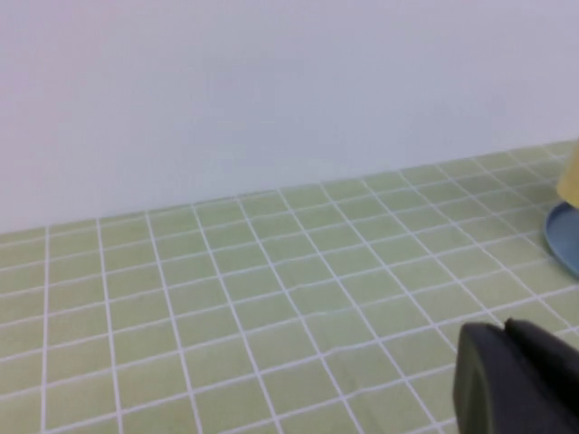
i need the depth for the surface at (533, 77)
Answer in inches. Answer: 25.6 inches.
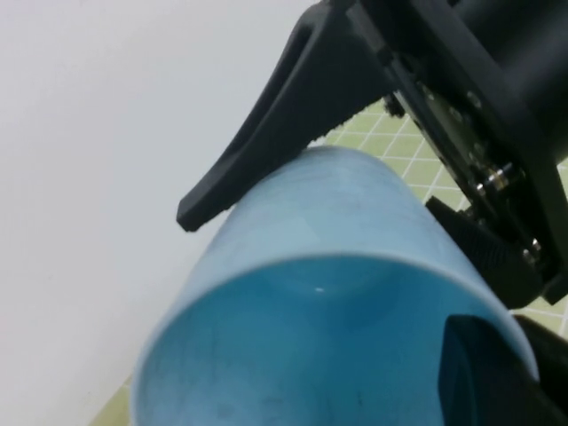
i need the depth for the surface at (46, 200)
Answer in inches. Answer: 17.7 inches.
